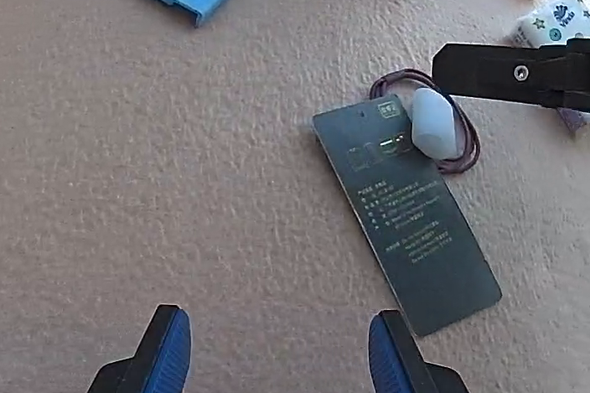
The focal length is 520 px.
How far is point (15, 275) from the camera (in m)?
0.137
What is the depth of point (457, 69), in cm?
17.4
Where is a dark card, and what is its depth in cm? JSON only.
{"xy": [427, 253], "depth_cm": 19.1}
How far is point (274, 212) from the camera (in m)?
0.176
